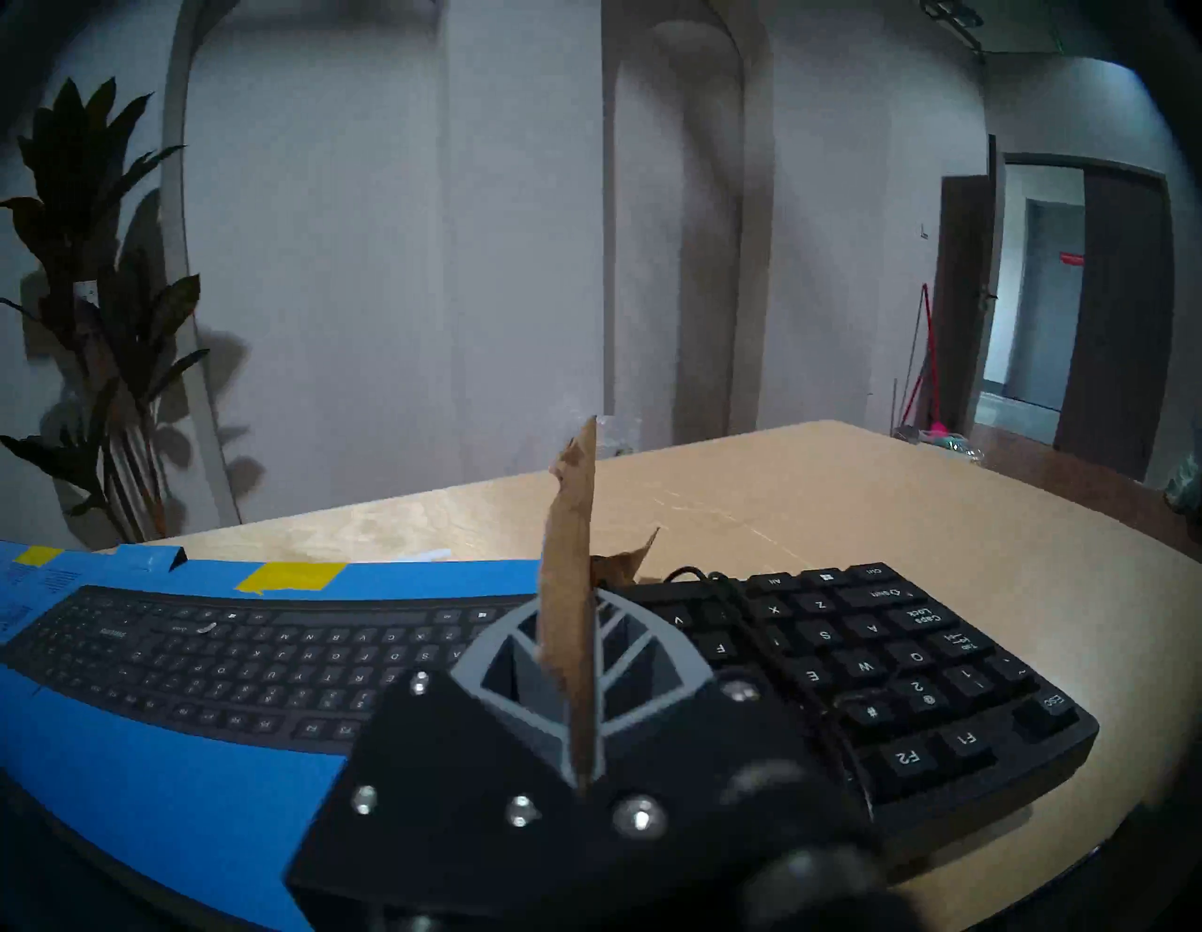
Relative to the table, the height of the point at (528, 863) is 0.093 m.
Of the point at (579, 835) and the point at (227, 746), the point at (227, 746) is lower.
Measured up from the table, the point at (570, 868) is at 0.093 m.
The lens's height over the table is 0.150 m.
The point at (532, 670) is 0.080 m above the table.
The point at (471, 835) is 0.092 m above the table.
